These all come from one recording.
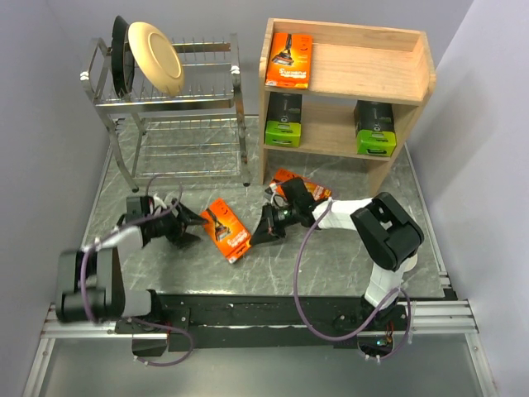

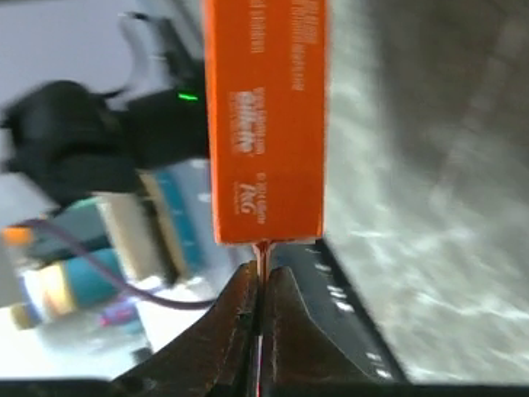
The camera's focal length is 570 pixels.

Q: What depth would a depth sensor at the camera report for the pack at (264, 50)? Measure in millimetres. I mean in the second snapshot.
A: It's roughly 110 millimeters from the lens.
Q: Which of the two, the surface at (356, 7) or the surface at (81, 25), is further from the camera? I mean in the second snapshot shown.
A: The surface at (81, 25), I'd say.
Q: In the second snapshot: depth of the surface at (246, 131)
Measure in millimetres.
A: I'd say 116 millimeters.
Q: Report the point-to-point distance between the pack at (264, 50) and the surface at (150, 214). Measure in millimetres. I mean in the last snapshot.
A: I'd say 723 millimeters.
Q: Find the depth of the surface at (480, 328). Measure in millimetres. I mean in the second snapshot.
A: Roughly 201 millimeters from the viewpoint.
